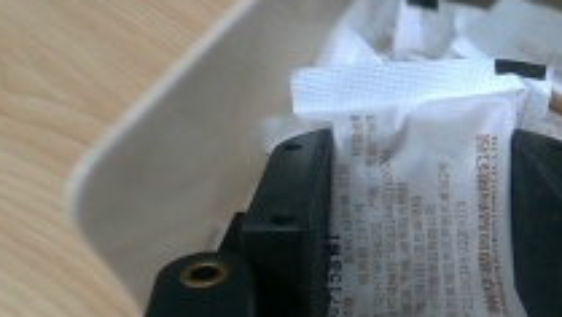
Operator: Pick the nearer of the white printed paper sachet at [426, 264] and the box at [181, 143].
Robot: The white printed paper sachet.
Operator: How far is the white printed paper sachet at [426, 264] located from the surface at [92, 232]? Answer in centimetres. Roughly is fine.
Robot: Around 6 cm.
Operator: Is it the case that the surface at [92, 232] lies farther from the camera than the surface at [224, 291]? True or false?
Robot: True.
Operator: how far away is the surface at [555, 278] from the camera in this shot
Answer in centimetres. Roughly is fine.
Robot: Around 7 cm.
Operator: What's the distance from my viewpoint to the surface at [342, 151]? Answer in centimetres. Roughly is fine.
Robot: Around 10 cm.
